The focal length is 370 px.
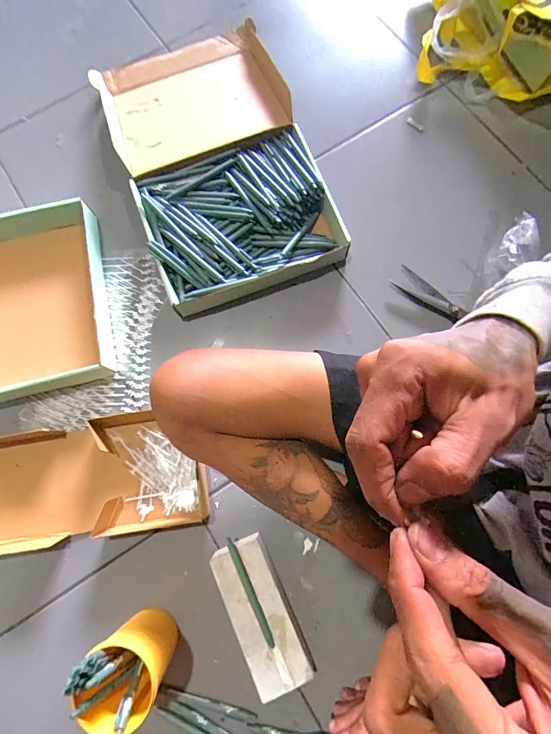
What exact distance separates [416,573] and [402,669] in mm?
44

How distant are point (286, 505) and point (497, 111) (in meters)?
0.752

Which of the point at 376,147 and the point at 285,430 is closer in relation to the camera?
the point at 285,430

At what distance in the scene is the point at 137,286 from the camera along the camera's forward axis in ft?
2.064

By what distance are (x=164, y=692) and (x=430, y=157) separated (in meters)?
1.009

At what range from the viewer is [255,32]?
672 millimetres

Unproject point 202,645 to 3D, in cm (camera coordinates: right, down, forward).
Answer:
(-10.2, 39.2, 52.1)

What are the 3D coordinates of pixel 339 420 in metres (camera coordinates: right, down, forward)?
(0.076, 0.065, 0.442)

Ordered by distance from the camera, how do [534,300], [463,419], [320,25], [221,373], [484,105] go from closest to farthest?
[463,419] < [534,300] < [221,373] < [320,25] < [484,105]

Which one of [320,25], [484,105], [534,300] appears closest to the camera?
[534,300]

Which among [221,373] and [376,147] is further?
[376,147]

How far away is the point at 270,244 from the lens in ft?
2.014

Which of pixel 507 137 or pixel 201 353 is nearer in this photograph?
pixel 201 353

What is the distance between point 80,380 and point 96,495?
0.182 metres

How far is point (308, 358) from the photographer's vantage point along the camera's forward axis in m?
0.456

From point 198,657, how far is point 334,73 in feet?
3.265

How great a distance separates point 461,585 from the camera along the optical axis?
152 millimetres

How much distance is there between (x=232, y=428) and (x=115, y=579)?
1.072 feet

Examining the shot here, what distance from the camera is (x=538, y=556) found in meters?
0.332

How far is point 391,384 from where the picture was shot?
0.173 m

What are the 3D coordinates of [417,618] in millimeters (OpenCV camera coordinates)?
(56, 99, 145)

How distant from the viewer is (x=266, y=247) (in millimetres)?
615

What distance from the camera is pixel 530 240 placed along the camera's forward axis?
571mm
